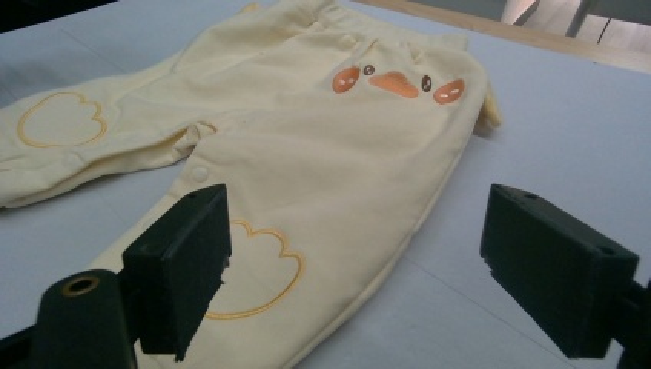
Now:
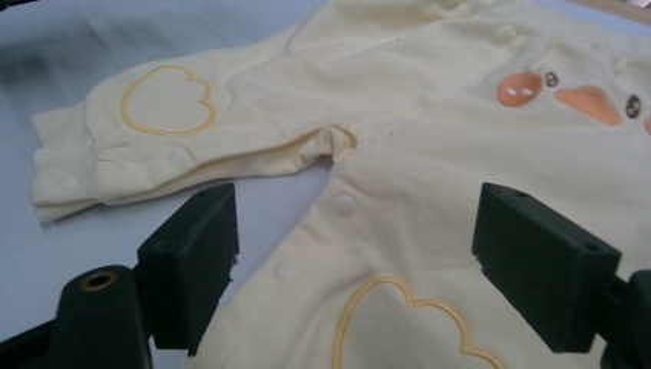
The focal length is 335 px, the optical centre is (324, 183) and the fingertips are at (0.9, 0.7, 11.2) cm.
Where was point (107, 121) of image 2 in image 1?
[4, 141]
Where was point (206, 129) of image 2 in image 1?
[98, 139]
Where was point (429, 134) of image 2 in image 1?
[270, 118]
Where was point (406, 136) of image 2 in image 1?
[254, 122]
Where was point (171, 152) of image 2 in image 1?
[63, 158]
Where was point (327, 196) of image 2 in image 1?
[187, 169]
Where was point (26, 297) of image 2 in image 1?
out of view
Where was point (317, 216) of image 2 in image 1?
[179, 185]
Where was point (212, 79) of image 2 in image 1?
[104, 99]
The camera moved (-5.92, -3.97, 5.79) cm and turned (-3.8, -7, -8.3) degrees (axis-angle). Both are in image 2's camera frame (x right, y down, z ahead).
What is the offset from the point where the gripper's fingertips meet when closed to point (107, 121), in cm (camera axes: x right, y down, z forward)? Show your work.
Match in image 1: (4, 141)
Lens distortion: small
Corrected for the turn = (4, 141) rotated by (3.8, 7, 8.3) degrees = (80, 84)
Disparity in y = 84 − 121 = -37 px
Pixels from centre = 84 − 183 = -99 px
Depth = (focal length × move down − pixels from centre × move ahead) / disparity = (335 × (-3.97) − (-99) × 5.79) / (-37) = (-1329.95 − (-573.21)) / (-37) = -756.74 / (-37) = 20.5 cm
Right of the camera ≈ -13.5 cm
Down from the camera ≈ -3.9 cm
From the fingertips = (right, down, depth) − fingertips = (-13.5, -3.9, 20.5) − (0.9, 0.7, 11.2) = (-14.4, -4.6, 9.3) cm
If I closed now, would that point be between the fingertips? no
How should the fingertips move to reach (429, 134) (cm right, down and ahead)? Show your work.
Match in image 1: (270, 118)
Lens distortion: small
Corrected for the turn = (270, 118) rotated by (3.8, 7, 8.3) degrees = (322, 91)
Disparity in x = 322 − 429 = -107 px
Pixels from centre = 322 − 324 = -2 px
Depth = (focal length × move right − pixels from centre × move ahead) / disparity = (335 × (-5.92) − (-2) × 5.79) / (-107) = (-1983.2 − (-11.58)) / (-107) = -1971.62 / (-107) = 18.4 cm
Right of the camera = (x − centre x) × depth / focal length = (429 − 324) × 18.4 / 335 = 5.8 cm
Down from the camera = (y − centre y) × depth / focal length = (134 − 183) × 18.4 / 335 = -2.7 cm
From the fingertips = (right, down, depth) − fingertips = (5.8, -2.7, 18.4) − (0.9, 0.7, 11.2) = (4.9, -3.4, 7.2) cm
If I closed now, would that point be between the fingertips? no
